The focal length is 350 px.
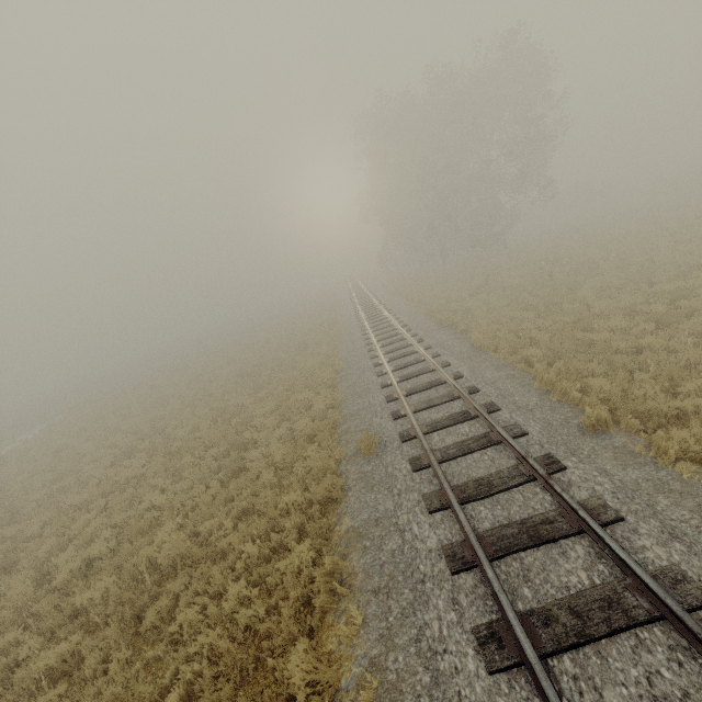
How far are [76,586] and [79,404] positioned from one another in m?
34.3

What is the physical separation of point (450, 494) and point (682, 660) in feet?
10.2

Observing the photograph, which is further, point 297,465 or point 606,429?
point 297,465

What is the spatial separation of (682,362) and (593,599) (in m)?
6.82

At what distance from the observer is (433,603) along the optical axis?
15.4 feet

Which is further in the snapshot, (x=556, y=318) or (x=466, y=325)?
(x=466, y=325)

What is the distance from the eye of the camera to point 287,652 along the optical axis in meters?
5.08

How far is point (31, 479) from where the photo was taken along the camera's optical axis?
16.8 meters

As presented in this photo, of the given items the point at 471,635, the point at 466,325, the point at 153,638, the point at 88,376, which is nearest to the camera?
the point at 471,635

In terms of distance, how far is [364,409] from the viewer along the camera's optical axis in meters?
11.3

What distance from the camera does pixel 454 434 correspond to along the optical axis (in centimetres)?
807

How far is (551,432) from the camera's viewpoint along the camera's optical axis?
7.16 metres

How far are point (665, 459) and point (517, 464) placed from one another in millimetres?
2194

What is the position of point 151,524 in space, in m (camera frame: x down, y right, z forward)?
(4.95, -5.66, 9.98)

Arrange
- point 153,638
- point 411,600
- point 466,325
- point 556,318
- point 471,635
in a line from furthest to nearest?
1. point 466,325
2. point 556,318
3. point 153,638
4. point 411,600
5. point 471,635

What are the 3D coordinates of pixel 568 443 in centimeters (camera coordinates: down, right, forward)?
(178, 418, 675)

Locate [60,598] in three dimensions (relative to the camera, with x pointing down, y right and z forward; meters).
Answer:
(5.58, -6.55, 7.92)

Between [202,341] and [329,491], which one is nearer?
[329,491]

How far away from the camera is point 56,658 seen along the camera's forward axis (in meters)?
6.14

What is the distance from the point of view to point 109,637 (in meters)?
6.16
